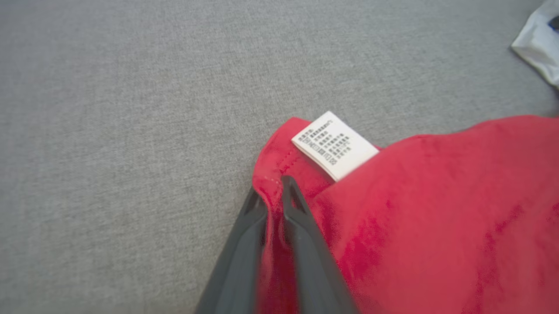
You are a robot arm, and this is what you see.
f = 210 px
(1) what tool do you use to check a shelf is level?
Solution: a spirit level
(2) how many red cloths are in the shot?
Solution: There's one red cloth.
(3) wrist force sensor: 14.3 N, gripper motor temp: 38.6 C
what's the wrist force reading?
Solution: 14.3 N
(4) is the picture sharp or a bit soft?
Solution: a bit soft and blurry
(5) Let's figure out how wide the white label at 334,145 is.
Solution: About 1.2 inches.
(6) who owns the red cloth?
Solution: Can't tell who owns it from a photo.
